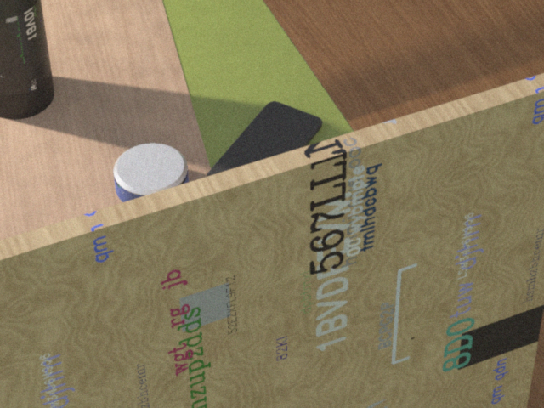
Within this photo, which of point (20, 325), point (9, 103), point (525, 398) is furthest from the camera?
point (9, 103)

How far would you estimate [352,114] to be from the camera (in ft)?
9.378

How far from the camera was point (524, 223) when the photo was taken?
56.36 inches

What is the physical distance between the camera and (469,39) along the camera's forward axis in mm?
3005

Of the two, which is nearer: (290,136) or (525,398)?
(525,398)

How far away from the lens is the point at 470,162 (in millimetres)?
1339

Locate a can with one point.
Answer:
[149, 171]

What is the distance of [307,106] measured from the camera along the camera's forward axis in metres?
1.903

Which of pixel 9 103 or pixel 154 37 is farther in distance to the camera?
pixel 154 37

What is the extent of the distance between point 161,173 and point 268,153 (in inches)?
5.41

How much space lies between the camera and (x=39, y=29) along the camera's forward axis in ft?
5.991

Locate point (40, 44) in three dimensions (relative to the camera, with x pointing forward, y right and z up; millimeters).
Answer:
(1839, -274, 188)

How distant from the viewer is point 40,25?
5.992 ft

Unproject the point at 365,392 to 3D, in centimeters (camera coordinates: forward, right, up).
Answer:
(151.0, 9.0, -18.3)

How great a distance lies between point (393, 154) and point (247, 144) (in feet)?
1.865

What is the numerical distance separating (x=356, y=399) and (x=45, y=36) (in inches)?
24.62

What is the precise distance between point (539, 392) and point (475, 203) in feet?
3.580

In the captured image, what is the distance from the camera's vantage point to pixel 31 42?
1821mm
